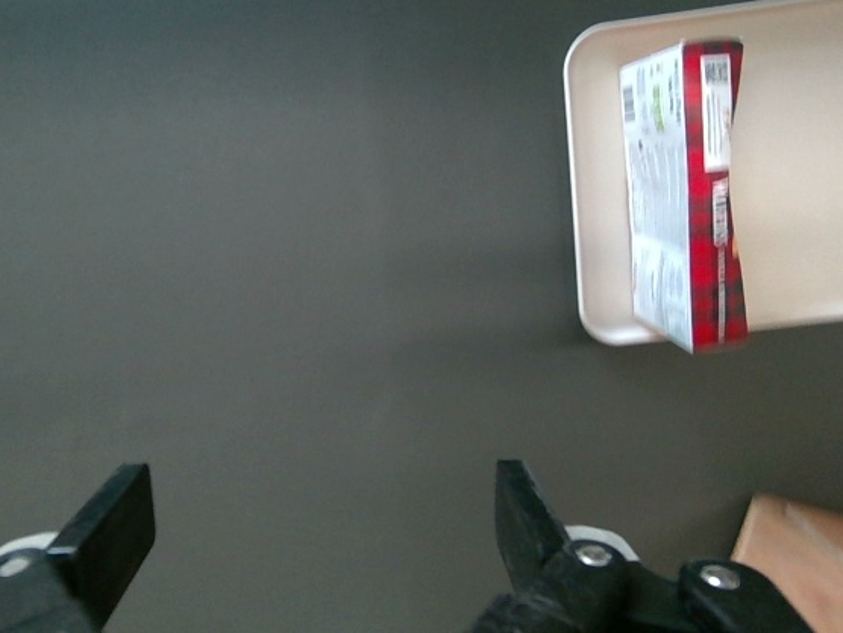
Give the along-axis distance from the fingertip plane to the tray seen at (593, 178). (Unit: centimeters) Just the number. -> 35.2
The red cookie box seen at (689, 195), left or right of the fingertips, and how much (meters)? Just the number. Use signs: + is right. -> 0.235
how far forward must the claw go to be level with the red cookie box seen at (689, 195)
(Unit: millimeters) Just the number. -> 246
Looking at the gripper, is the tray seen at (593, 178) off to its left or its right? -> right
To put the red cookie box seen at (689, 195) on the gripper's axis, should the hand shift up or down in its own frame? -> up
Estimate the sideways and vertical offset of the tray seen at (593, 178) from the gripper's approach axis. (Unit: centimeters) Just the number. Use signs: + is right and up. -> (21.1, 7.9)
